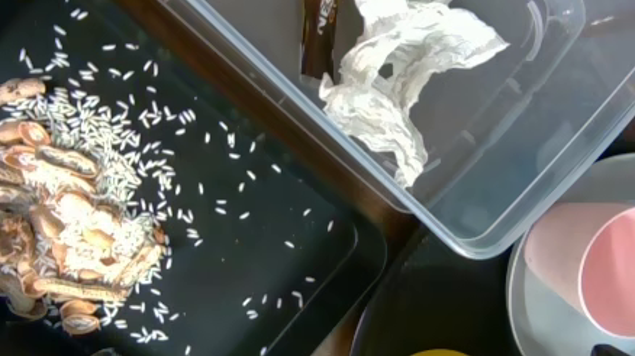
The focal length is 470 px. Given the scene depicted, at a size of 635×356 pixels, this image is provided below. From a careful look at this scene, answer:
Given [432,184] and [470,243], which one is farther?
[432,184]

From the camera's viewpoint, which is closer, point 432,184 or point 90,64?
point 90,64

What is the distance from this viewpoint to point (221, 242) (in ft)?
0.994

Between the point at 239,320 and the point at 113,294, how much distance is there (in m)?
0.078

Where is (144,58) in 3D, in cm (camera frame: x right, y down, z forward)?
(-10.0, -6.9, 28.8)

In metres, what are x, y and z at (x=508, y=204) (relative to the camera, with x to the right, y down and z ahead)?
(0.096, 0.013, 0.229)

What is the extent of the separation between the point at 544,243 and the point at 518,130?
0.083 m

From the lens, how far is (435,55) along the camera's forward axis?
29.3 cm

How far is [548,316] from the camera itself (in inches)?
13.08

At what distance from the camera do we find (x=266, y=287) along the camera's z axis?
0.309 m

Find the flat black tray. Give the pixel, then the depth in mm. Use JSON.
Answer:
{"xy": [274, 235], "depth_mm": 307}

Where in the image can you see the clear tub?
[577,75]

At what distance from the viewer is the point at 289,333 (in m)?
0.310

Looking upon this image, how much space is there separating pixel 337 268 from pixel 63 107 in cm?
18.9

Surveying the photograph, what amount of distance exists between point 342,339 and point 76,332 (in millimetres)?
167

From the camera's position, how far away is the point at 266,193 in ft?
0.997

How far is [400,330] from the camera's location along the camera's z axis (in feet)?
1.052

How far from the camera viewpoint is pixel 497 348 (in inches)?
13.07

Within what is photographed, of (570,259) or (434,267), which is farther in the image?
(434,267)

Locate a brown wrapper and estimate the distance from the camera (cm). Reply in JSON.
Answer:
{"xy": [316, 10], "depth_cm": 25.9}
